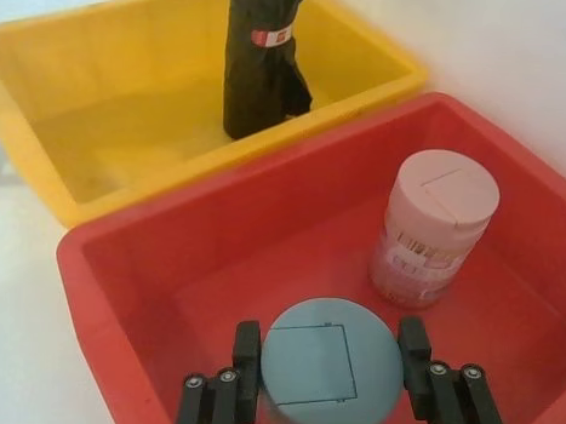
### What length does the pale pink jar at (433,229) have in cm? Tell me briefly.
Roughly 8.6 cm.

### Grasp planning: width of the pale pink jar at (433,229) in cm? Tell me briefly.
Something like 4.6 cm.

### For my depth test, please say which of the roll at (264,29) and the grey-blue round lid at (329,364) is the farther object. Tell me briefly.
The roll sits farther back.

### Could you estimate how far the pale pink jar at (433,229) is from the camera in cm? Tell me briefly.
Looks like 21.9 cm.

